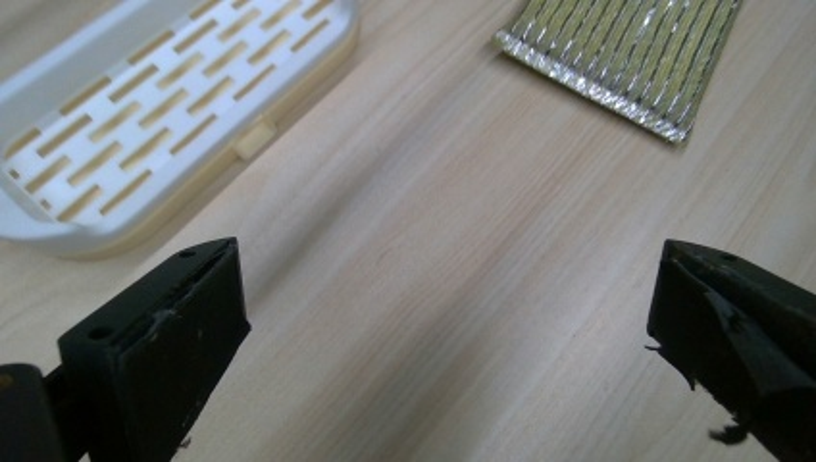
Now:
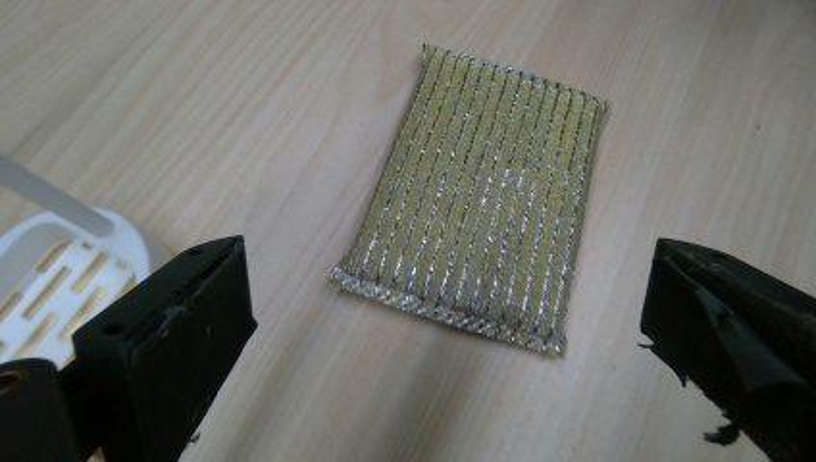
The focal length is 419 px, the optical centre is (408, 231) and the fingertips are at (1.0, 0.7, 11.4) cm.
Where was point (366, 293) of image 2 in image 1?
[521, 55]
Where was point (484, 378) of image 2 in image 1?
[601, 157]
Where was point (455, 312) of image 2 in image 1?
[596, 86]
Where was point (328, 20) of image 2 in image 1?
out of view
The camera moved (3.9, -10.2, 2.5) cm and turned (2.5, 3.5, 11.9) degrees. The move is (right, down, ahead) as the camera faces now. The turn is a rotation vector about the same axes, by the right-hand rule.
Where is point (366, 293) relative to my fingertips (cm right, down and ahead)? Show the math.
In image 1: (521, 55)
Lens distortion: small
Corrected for the turn = (521, 55) rotated by (-2.5, -3.5, -11.9) degrees = (457, 62)
Disparity in y = 62 - 293 = -231 px
Pixels from centre = 62 - 231 = -169 px
Depth = (focal length * move down - pixels from centre * move ahead) / disparity = (419 * (-10.2) - (-169) * 2.5) / (-231) = (-4273.8 - (-422.5)) / (-231) = -3851.3 / (-231) = 16.7 cm
Right of the camera = (x - centre x) * depth / focal length = (366 - 408) * 16.7 / 419 = -1.7 cm
Down from the camera = (y - centre y) * depth / focal length = (293 - 231) * 16.7 / 419 = 2.5 cm
Offset = (right, down, depth) - fingertips = (-1.7, 2.5, 16.7) - (1.0, 0.7, 11.4) = (-2.7, 1.8, 5.3) cm
Between the fingers? no
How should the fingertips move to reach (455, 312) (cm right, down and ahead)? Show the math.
In image 1: (596, 86)
Lens distortion: small
Corrected for the turn = (596, 86) rotated by (-2.5, -3.5, -11.9) degrees = (533, 78)
Disparity in y = 78 - 312 = -234 px
Pixels from centre = 78 - 231 = -153 px
Depth = (focal length * move down - pixels from centre * move ahead) / disparity = (419 * (-10.2) - (-153) * 2.5) / (-234) = (-4273.8 - (-382.5)) / (-234) = -3891.3 / (-234) = 16.6 cm
Right of the camera = (x - centre x) * depth / focal length = (455 - 408) * 16.6 / 419 = 1.9 cm
Down from the camera = (y - centre y) * depth / focal length = (312 - 231) * 16.6 / 419 = 3.2 cm
Offset = (right, down, depth) - fingertips = (1.9, 3.2, 16.6) - (1.0, 0.7, 11.4) = (0.9, 2.5, 5.2) cm
Between the fingers? no
